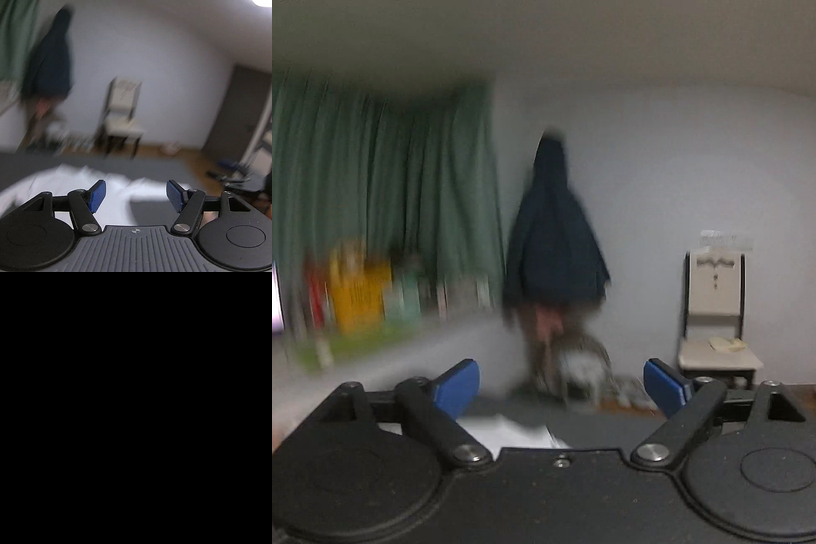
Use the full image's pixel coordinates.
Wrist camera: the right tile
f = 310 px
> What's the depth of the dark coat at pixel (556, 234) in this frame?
1.72 m.
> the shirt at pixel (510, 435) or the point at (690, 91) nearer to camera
The shirt at pixel (510, 435).
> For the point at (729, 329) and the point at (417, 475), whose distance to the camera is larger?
The point at (729, 329).
